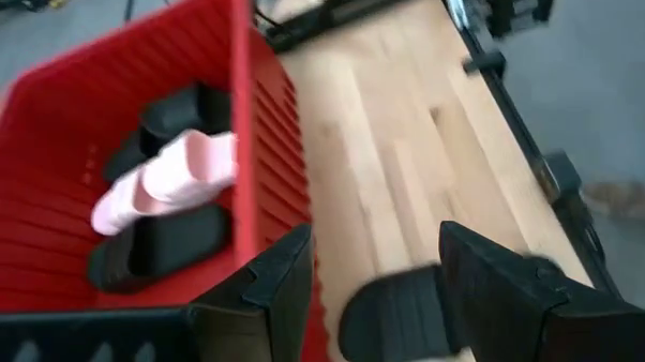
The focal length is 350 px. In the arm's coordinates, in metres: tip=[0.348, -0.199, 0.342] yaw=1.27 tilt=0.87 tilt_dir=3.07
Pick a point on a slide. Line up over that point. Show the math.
Slide: at (402, 314)
Where the gripper would land: (428, 317)
Gap right in the picture ≈ -0.027 m
Gap up in the picture ≈ 0.005 m
Picture right, in the arm's axes = (cos(yaw), sin(yaw)) = (cos(1.27), sin(1.27)) = (0.296, 0.955)
Picture up, in the arm's axes = (-sin(yaw), cos(yaw)) = (-0.955, 0.296)
Move = gap right × picture right + gap up × picture up = -0.027 × (0.296, 0.955) + 0.005 × (-0.955, 0.296) = (-0.013, -0.024) m
Target = tip + move = (0.348, -0.199) + (-0.013, -0.024) = (0.335, -0.223) m
Length of the move = √((-0.013)² + (-0.024)²) = 0.027 m
Lined up already (within 0.02 m)? 0.027 ≥ 0.02, so no
